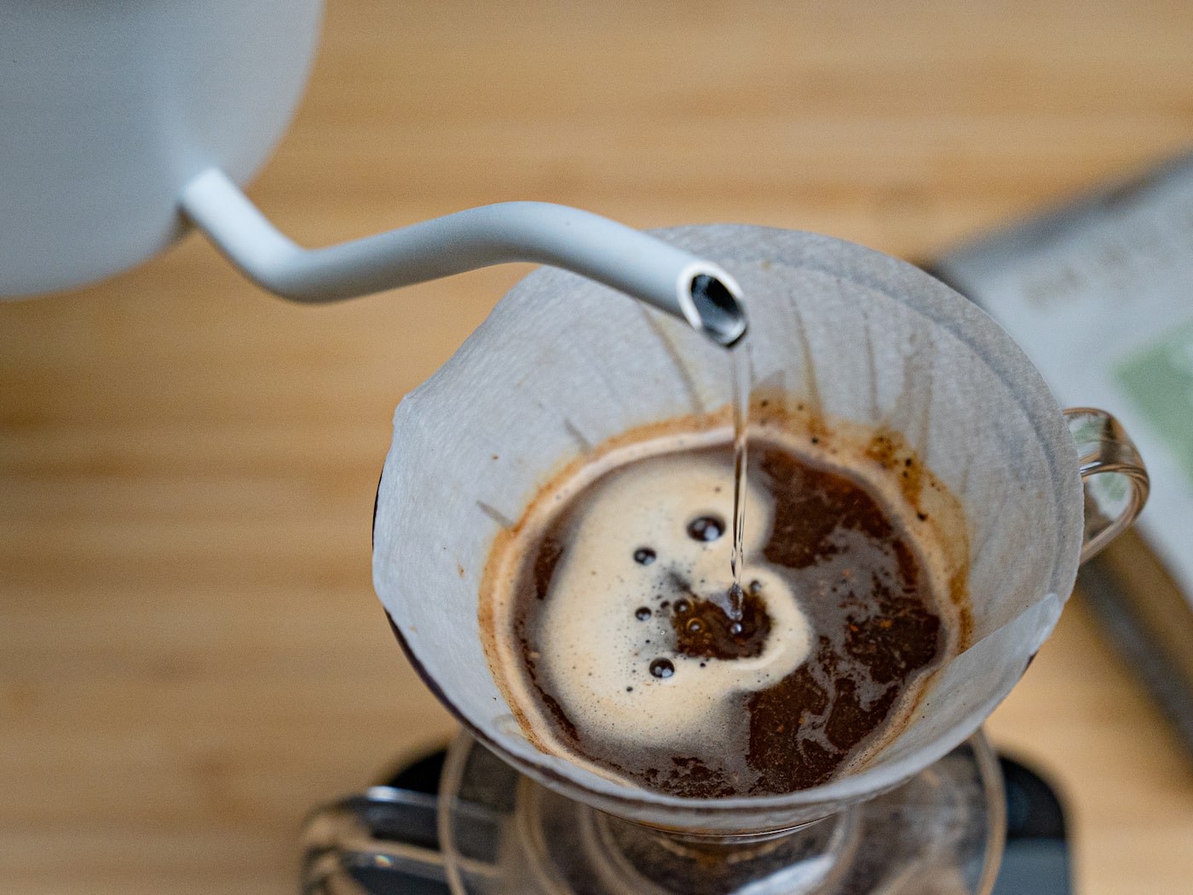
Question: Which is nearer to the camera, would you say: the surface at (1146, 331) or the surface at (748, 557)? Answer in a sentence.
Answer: Of the surface at (1146, 331) and the surface at (748, 557), nearest the camera position is the surface at (748, 557).

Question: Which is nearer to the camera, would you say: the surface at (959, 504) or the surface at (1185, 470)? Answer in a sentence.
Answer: Of the surface at (959, 504) and the surface at (1185, 470), nearest the camera position is the surface at (959, 504).

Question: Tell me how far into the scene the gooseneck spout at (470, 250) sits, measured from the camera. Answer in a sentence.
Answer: The gooseneck spout at (470, 250) lies at roughly 301mm from the camera.

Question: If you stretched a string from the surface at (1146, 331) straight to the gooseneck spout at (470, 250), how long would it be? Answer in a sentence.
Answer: Going straight from the surface at (1146, 331) to the gooseneck spout at (470, 250) covers 191mm.

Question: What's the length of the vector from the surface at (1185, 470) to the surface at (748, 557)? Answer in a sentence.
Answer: The distance separating the surface at (1185, 470) and the surface at (748, 557) is roughly 125mm.

